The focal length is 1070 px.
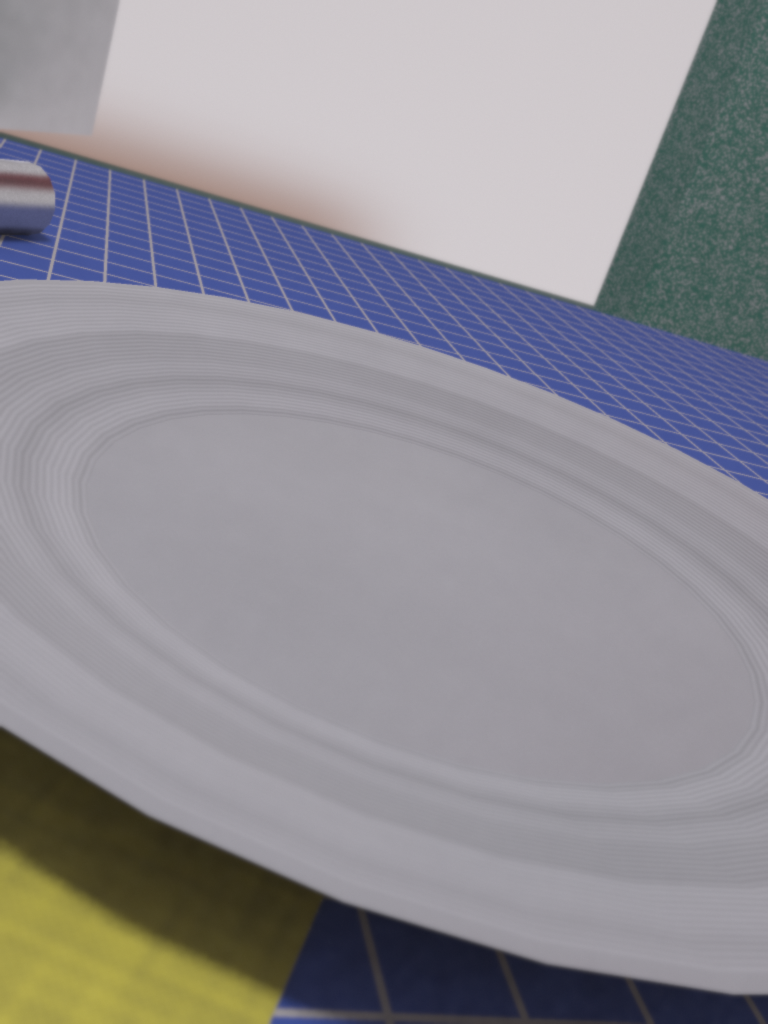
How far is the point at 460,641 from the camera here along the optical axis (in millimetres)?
213

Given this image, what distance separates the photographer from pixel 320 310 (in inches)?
17.85

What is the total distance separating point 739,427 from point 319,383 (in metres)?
0.269

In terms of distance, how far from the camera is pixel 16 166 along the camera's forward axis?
0.389 meters

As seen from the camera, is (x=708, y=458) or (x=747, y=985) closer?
(x=747, y=985)

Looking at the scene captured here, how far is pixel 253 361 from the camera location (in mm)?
315

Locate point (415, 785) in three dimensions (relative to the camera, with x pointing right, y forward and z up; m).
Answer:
(0.005, 0.156, -0.040)

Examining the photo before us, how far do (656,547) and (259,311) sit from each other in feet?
0.467

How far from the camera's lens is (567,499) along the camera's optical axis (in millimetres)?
312

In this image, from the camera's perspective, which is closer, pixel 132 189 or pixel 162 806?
pixel 162 806

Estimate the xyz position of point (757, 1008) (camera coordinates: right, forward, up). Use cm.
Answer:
(5.3, 15.1, -7.0)

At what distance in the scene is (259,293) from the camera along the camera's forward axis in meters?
0.446

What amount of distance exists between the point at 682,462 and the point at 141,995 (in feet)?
0.848

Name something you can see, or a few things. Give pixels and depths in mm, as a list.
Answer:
- plate (389,626): 209 mm

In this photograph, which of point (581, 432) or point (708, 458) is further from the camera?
point (708, 458)

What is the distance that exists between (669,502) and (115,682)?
0.688ft

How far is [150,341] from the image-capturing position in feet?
0.968

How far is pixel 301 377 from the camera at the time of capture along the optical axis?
12.59 inches
